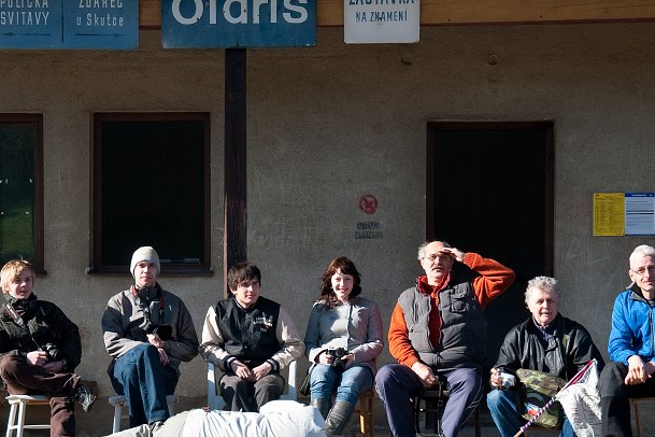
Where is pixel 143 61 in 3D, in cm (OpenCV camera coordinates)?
(-135, -115, 888)

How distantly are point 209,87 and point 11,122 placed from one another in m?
1.52

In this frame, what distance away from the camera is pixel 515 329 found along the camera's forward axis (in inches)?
295

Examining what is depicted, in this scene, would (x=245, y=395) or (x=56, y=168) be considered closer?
(x=245, y=395)

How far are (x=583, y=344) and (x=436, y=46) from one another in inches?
101

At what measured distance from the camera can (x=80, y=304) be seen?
8.89m

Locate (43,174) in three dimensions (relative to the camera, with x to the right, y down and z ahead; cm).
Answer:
(-210, -32, 894)

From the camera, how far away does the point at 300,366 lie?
879 centimetres

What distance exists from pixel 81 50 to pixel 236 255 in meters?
1.98

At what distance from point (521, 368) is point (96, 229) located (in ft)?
11.2

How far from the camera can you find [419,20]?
7.46 metres

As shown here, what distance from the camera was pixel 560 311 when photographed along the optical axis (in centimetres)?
865

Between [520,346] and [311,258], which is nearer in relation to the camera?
[520,346]

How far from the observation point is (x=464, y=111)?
8.70 metres

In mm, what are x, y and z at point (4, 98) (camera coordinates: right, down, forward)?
(-2381, -885, 8941)

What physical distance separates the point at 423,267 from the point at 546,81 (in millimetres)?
1683

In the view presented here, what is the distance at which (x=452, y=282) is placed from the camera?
7.84 m

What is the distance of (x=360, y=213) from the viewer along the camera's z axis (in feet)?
28.8

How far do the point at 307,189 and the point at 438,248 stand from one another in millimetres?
1359

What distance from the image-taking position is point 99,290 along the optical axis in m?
8.90
